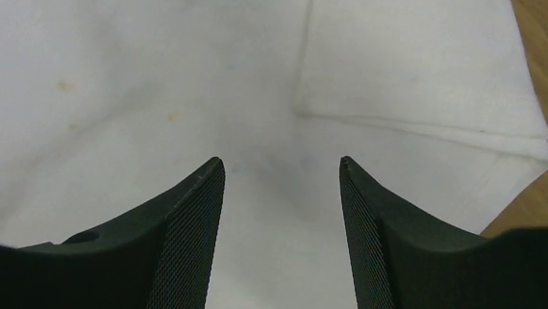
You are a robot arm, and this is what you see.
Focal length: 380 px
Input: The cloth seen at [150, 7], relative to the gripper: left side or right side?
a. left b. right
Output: a.
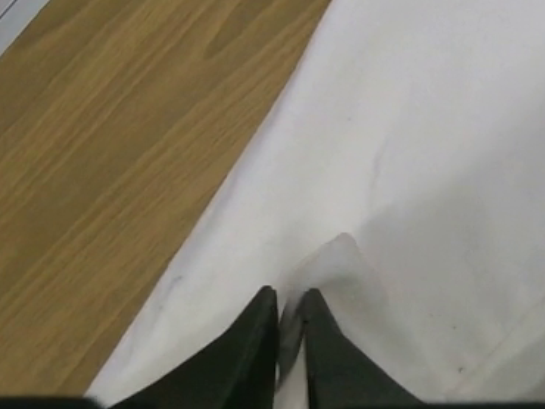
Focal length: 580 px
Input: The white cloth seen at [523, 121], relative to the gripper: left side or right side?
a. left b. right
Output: b.
